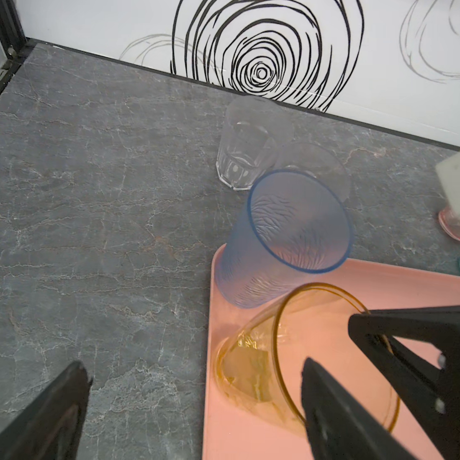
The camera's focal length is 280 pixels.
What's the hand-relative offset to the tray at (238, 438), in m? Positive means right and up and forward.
0.04, -0.20, 0.08

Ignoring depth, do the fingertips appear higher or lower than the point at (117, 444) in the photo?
higher

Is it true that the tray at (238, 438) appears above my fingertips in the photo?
no

